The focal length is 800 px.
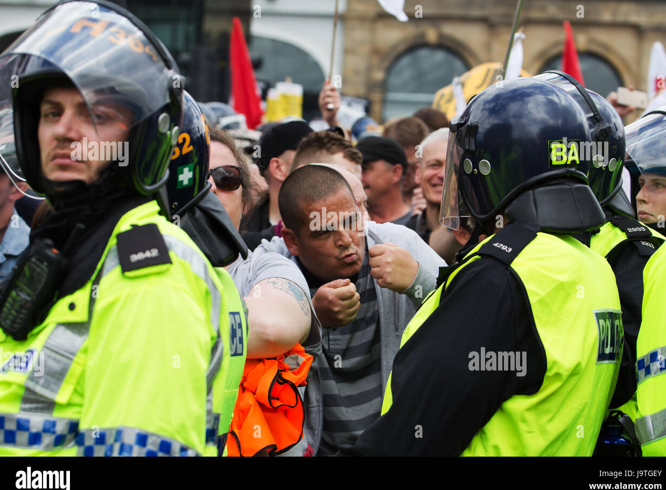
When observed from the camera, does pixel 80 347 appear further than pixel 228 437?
No

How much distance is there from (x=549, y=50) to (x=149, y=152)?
26.0m

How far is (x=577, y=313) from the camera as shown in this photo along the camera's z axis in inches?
78.9

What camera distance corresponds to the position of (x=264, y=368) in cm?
263

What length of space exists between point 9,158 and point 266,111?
8.64 metres

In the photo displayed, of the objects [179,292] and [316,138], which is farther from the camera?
[316,138]

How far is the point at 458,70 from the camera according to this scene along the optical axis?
26.5 m

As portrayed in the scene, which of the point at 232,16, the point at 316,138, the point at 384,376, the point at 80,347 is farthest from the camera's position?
the point at 232,16

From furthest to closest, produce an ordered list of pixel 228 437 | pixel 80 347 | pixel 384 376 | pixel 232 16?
1. pixel 232 16
2. pixel 384 376
3. pixel 228 437
4. pixel 80 347

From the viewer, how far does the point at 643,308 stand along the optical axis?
2.37m

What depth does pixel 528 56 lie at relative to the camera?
1026 inches

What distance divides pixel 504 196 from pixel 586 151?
271 millimetres

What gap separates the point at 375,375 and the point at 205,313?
1.51 metres

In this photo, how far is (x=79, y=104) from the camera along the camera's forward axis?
5.62 feet

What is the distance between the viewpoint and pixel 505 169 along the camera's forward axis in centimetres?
222

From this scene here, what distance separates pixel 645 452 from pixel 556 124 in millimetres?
964

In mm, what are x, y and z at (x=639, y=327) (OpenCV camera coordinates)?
(944, 252, 2446)

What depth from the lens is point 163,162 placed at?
187 cm

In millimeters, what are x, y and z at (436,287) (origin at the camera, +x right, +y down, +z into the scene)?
(286, 118, 2193)

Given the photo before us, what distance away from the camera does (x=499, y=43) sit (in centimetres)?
2626

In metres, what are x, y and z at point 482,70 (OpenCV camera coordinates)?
(1.38, -1.61, 7.37)
